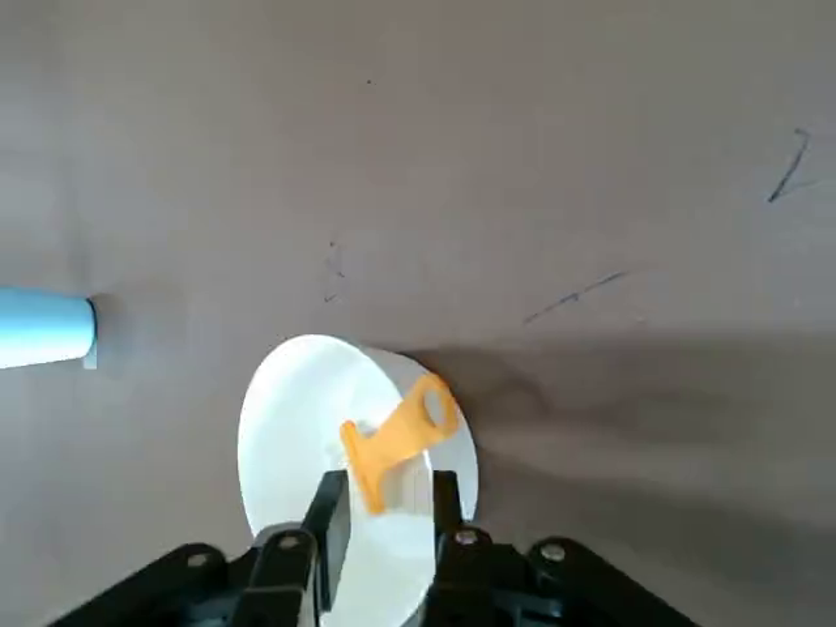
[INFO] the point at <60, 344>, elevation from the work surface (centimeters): 3
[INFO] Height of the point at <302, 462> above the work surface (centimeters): 3
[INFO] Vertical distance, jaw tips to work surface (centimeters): 6
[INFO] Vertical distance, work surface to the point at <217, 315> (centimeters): 0
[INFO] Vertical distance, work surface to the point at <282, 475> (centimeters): 4
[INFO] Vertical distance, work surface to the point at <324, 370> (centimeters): 3
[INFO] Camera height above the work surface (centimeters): 18
